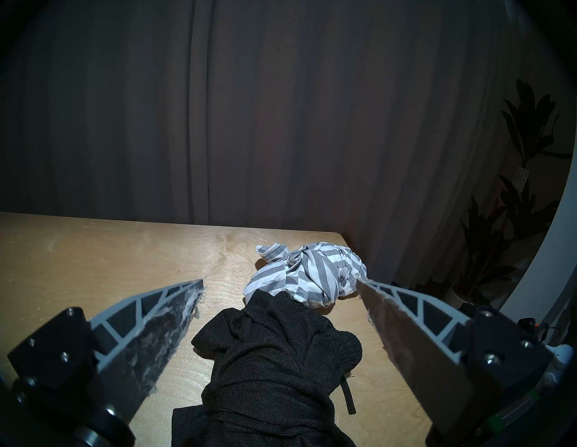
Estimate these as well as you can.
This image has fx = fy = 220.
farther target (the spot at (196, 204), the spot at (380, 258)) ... The spot at (380, 258)
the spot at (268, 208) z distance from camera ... 46.0 inches
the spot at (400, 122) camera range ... 40.6 inches
